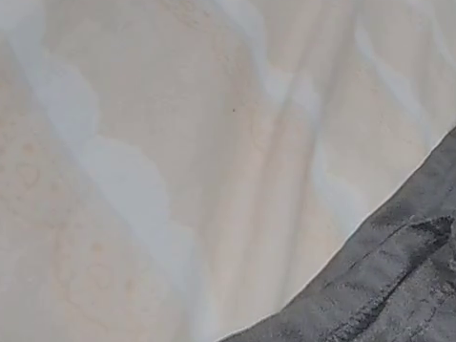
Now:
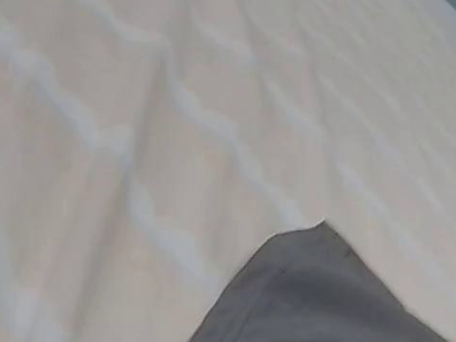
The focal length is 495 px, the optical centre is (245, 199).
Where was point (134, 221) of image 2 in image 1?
[361, 50]
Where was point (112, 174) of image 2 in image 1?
[341, 7]
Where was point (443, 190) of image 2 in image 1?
out of view
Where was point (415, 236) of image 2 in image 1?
out of view
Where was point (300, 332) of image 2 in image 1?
out of view
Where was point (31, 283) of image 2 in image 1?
[286, 64]
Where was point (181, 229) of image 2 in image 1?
[398, 71]
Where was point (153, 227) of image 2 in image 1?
[376, 61]
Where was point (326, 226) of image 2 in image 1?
out of view
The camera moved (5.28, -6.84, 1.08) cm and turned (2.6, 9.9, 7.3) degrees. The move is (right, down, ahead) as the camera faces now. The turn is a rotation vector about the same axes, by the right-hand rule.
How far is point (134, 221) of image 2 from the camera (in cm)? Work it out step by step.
Match in image 1: (361, 50)
Lens distortion: too large to triangulate
Estimated depth ≈ 20.6 cm
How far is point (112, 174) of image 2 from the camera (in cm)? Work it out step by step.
Match in image 1: (341, 7)
Lens distortion: too large to triangulate
Estimated depth ≈ 21.0 cm
